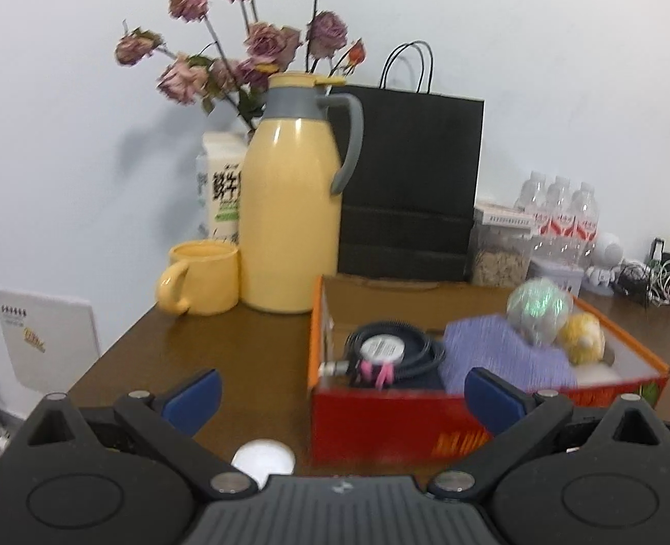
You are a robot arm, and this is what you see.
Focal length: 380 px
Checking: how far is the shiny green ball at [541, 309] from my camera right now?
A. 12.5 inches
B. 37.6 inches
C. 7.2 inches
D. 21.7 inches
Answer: A
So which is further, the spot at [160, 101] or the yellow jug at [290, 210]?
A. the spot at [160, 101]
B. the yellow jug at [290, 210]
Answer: A
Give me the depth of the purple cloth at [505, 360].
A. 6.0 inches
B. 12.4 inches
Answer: B
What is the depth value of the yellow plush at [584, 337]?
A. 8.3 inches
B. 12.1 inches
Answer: B
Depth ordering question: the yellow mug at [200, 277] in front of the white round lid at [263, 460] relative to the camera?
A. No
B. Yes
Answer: A
